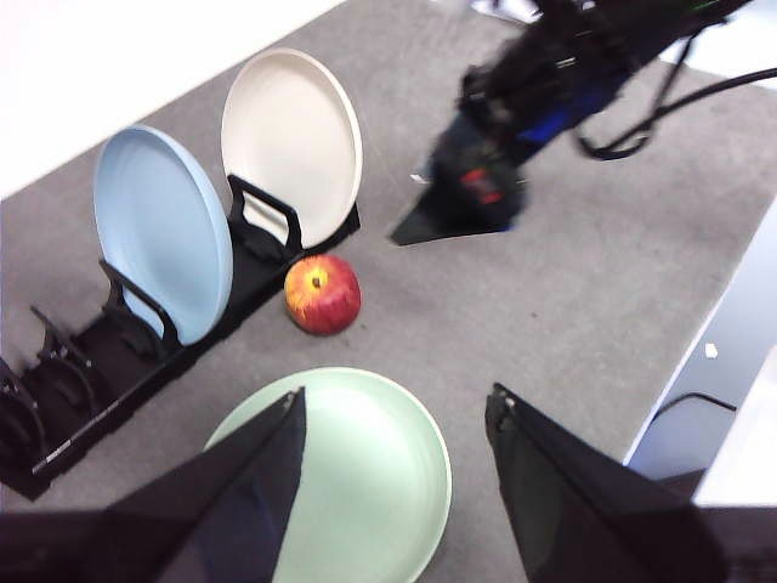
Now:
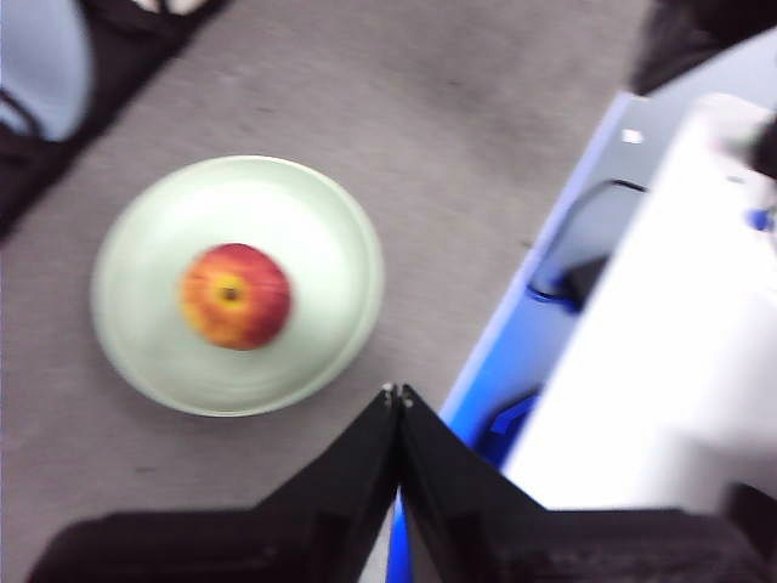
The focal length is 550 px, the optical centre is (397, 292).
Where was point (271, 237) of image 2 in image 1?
[356, 446]
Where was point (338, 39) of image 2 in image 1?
[429, 271]
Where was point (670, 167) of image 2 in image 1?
[746, 410]
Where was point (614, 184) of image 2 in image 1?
[693, 396]
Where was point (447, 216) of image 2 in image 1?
hidden
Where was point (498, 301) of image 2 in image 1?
hidden
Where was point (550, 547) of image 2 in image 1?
on the gripper
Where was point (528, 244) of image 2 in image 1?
hidden
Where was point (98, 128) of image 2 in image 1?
[222, 334]
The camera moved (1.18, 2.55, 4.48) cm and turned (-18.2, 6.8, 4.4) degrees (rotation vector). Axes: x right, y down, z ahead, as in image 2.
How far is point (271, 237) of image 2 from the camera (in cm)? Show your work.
Same point in image 1: (356, 446)
Lens distortion: small
With the camera's turn undone = (356, 446) rotated by (18.2, -6.8, -4.4) degrees = (297, 273)
Disparity in y = 273 − 237 = 36 px
Pixels from centre = 273 − 292 = -19 px
Depth = (focal length × move down − pixels from centre × move ahead) / disparity = (550 × 2.55 − (-19) × 4.48) / 36 = (1402.5 − (-85.12)) / 36 = 1487.62 / 36 = 41.3 cm
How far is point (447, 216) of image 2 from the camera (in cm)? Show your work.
Same point in image 1: hidden, so can't triangulate
Depth ≈ 43.2 cm
